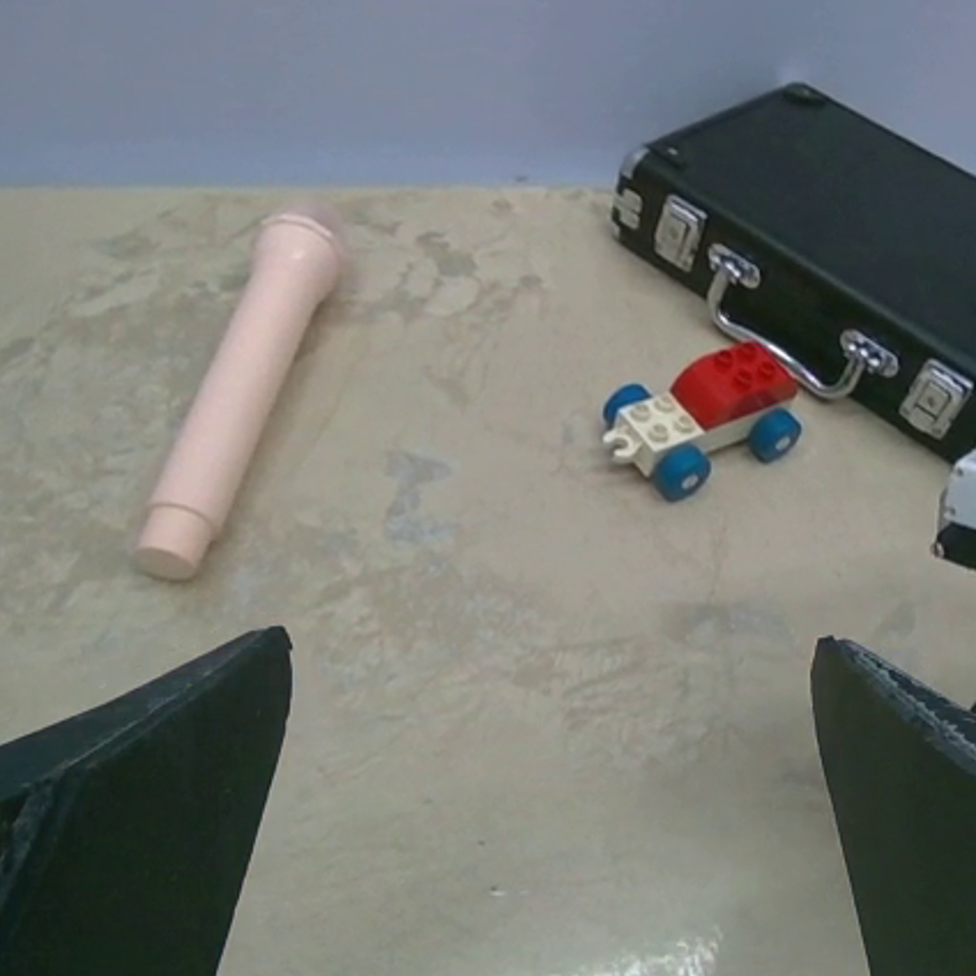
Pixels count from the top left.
Check whether the pink cylinder located at (x=245, y=390) measures more than 0.62 in from side to side. Reply YES or NO. -> YES.
Judging from the image, how far is the pink cylinder located at (x=245, y=390) from the small brick toy car located at (x=700, y=420)? Roughly is fine. -> 9 in.
